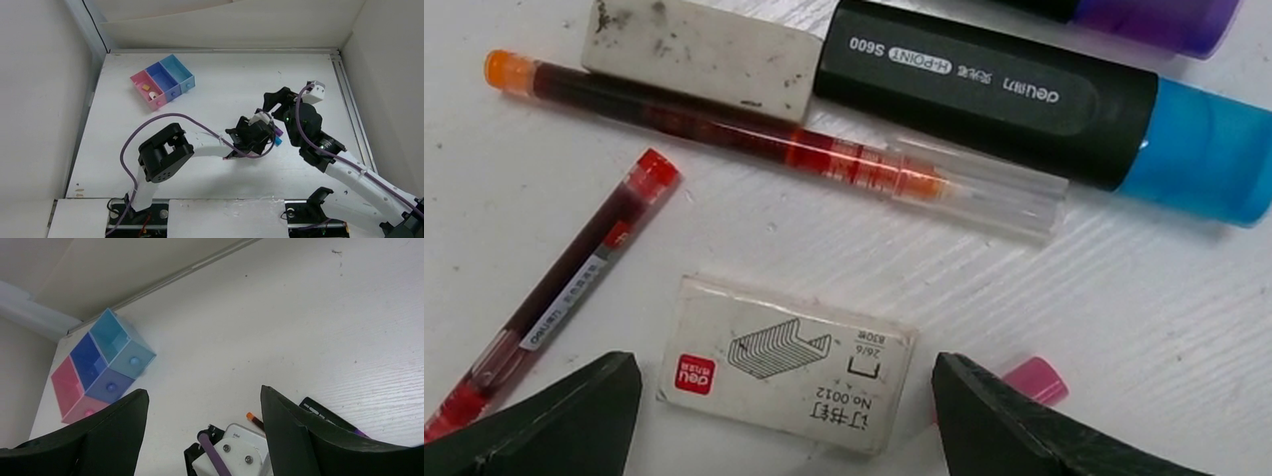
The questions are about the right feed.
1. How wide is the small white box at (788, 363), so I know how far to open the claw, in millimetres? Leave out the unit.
31
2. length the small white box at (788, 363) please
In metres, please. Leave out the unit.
0.057
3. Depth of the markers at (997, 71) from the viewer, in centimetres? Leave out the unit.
13.8
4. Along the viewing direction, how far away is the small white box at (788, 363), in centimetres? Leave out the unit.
15.6
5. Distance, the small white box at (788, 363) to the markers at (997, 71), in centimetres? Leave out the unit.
8.3
